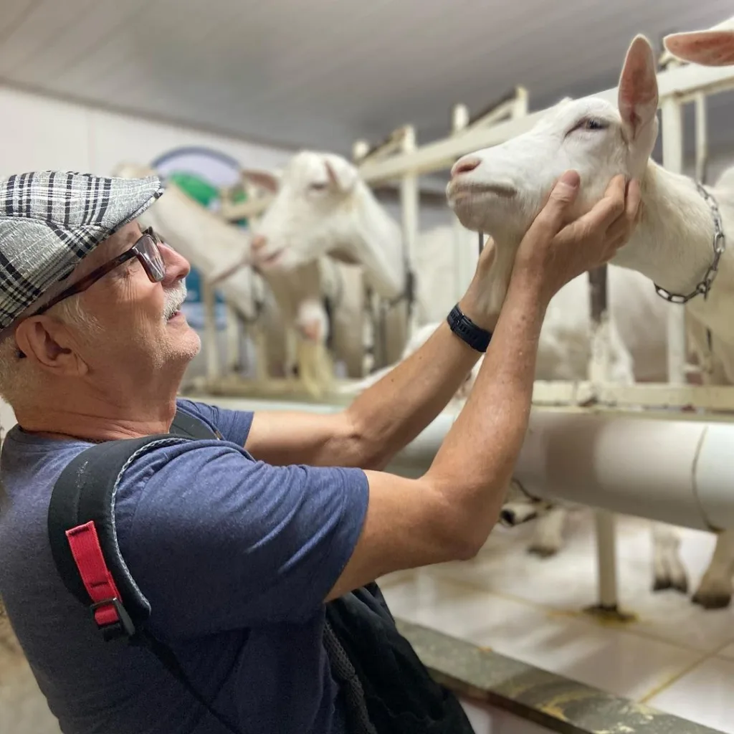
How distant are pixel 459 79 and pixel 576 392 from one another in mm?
847

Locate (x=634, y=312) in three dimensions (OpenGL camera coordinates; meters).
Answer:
(0.67, 0.13, -1.76)

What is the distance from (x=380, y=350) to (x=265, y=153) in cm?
86

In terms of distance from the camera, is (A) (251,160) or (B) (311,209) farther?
(A) (251,160)

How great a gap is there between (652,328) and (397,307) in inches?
27.8

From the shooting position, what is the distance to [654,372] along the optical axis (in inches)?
69.8

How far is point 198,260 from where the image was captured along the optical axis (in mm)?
2291

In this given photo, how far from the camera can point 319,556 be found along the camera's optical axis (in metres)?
0.62

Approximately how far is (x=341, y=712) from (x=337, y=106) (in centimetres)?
168

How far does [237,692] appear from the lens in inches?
27.2

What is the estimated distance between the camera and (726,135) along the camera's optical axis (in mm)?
1275

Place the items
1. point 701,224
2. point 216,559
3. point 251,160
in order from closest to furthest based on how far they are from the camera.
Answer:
point 216,559 → point 701,224 → point 251,160

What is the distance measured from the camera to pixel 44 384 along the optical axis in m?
0.72

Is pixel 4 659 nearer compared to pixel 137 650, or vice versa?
pixel 137 650

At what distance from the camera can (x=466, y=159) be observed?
32.8 inches

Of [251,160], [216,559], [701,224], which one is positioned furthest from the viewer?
[251,160]

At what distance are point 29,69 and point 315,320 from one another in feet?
3.02

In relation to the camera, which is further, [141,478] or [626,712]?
[626,712]

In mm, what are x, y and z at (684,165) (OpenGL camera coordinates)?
(567, 361, -1268)

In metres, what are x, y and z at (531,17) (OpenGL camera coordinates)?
(0.29, 0.61, -1.24)

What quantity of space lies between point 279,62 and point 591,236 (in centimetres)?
124

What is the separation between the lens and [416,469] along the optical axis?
1144mm

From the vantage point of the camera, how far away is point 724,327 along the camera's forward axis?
1126 millimetres
